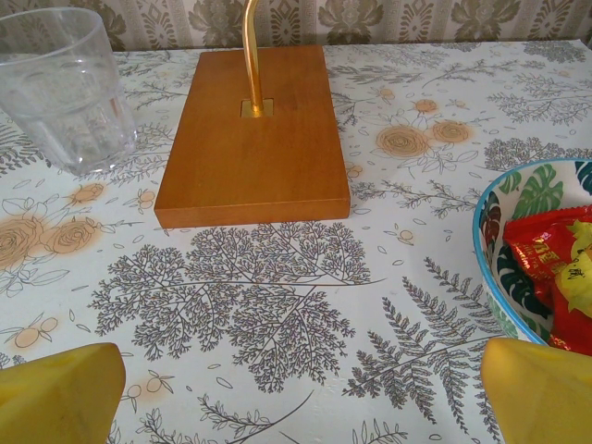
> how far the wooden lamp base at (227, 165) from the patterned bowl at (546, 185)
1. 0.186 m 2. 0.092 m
1.
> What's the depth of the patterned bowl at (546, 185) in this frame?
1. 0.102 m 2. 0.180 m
2.
